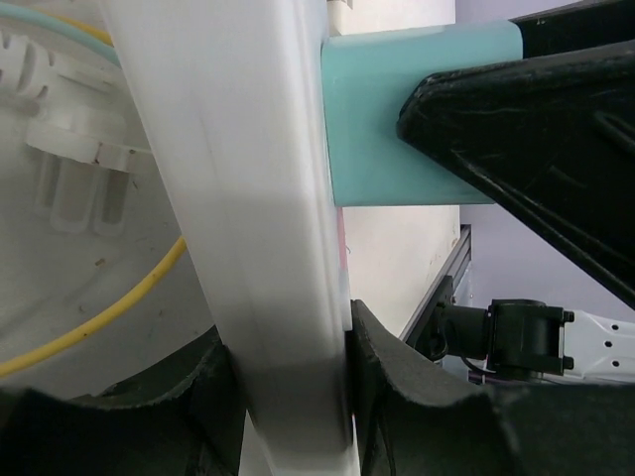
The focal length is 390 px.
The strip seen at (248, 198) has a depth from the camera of 72 millimeters.
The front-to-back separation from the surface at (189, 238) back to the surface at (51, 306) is 35 millimeters.
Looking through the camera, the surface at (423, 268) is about 476 millimeters away.
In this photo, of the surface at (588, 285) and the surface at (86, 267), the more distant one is the surface at (588, 285).
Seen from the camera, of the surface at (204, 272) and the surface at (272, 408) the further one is the surface at (272, 408).
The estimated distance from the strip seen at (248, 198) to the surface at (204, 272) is 21 millimeters.
